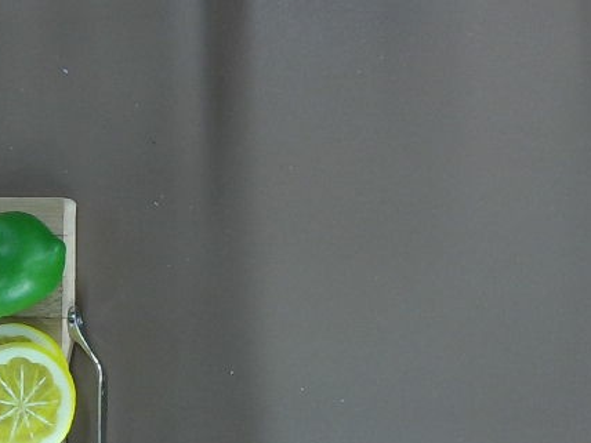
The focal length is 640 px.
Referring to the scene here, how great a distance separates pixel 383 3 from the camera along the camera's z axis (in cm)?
35.0

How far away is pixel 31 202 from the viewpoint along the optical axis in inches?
13.31

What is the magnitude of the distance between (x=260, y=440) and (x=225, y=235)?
0.372 ft

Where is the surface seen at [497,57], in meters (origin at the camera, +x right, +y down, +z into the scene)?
(0.107, -0.088, 0.349)

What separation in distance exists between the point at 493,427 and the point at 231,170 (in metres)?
0.195

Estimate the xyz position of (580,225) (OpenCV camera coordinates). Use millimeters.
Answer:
(149, 2, 347)

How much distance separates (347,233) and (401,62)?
0.097 metres

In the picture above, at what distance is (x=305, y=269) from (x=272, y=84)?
103 mm

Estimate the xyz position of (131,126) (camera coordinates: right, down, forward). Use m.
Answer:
(-0.091, -0.053, 0.350)

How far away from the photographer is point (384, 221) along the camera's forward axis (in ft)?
1.142

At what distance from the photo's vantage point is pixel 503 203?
1.141 feet

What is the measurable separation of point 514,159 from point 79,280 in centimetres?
24.5

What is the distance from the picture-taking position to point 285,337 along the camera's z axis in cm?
34.8

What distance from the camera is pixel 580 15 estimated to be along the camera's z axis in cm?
34.9

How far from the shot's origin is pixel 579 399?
346 millimetres

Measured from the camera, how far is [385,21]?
0.350m

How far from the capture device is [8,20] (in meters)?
0.352

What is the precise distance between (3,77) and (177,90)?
0.331 ft
